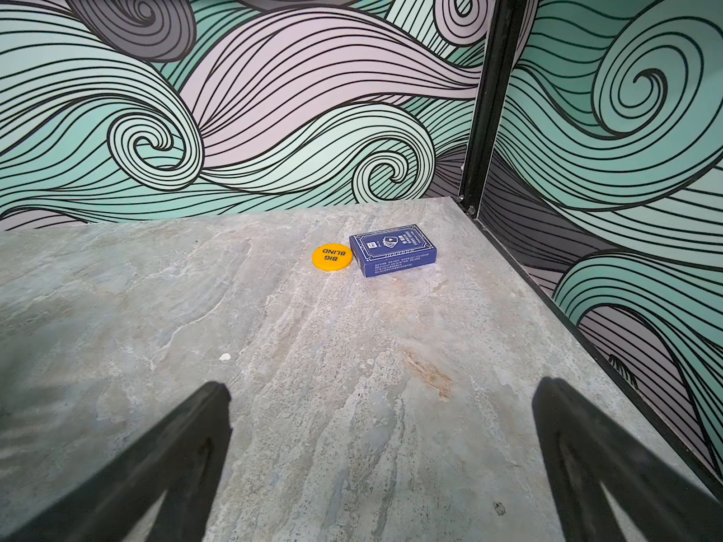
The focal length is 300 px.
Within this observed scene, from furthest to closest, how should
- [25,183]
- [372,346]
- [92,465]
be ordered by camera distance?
[25,183], [372,346], [92,465]

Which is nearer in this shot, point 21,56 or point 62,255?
point 21,56

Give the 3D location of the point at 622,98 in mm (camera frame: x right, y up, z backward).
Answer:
(252, 155, -279)

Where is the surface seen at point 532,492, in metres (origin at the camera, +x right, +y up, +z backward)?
(0.048, -0.058, -0.084)

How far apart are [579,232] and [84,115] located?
24.35 inches

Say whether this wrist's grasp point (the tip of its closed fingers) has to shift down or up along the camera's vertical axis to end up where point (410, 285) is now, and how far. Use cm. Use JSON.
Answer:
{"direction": "up", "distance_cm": 3.3}

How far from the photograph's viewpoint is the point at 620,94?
0.917 feet

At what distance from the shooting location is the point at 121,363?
0.29 meters

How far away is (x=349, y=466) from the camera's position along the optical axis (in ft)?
0.69

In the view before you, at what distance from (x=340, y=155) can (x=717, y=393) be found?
48.6 centimetres

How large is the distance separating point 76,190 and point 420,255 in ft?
1.56

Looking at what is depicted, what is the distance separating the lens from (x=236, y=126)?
43.4cm

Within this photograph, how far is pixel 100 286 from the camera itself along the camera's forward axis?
376 millimetres

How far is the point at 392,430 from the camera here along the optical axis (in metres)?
0.23

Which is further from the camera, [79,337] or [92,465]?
[79,337]

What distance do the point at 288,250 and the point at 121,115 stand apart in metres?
0.26

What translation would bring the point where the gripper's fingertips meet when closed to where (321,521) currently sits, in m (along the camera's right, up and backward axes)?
(-0.030, -0.090, -0.090)

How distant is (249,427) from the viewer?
9.22 inches

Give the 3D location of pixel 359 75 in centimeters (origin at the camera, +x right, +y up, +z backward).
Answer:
(-0.1, 26.0, -43.2)

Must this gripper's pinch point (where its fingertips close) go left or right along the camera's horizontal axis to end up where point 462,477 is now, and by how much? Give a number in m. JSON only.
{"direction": "right", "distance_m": 0.063}

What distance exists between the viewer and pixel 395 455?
216 millimetres

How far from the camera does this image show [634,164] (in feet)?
0.90

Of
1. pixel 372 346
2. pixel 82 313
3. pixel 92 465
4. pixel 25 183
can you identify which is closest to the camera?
pixel 92 465

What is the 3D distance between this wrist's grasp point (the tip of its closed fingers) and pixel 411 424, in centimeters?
15.4

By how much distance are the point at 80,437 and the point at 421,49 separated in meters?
0.53

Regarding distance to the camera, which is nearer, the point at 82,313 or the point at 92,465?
the point at 92,465

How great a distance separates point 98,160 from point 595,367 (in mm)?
620
